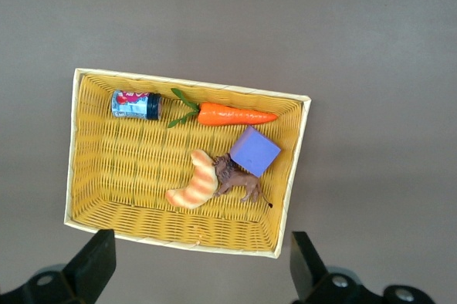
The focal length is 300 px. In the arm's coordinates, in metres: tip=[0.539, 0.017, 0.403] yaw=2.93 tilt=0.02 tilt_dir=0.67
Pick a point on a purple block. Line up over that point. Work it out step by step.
Purple block: pixel (253, 151)
Spot straight below the gripper: (220, 134)
Error right in the picture ≈ 0.057 m
Error up in the picture ≈ -0.021 m
Picture right, in the arm's axes = (cos(yaw), sin(yaw)) = (cos(2.93), sin(2.93)) = (-0.978, 0.210)
Picture up, in the arm's axes = (-sin(yaw), cos(yaw)) = (-0.210, -0.978)
Move = error right × picture right + error up × picture up = 0.057 × (-0.978, 0.210) + (-0.021) × (-0.210, -0.978) = (-0.051, 0.033) m
New position = tip + move = (0.539, 0.017) + (-0.051, 0.033) = (0.488, 0.050) m
Length of the move = √((-0.051)² + 0.033²) = 0.061 m
Lined up already (within 0.02 m)? 0.061 ≥ 0.02, so no
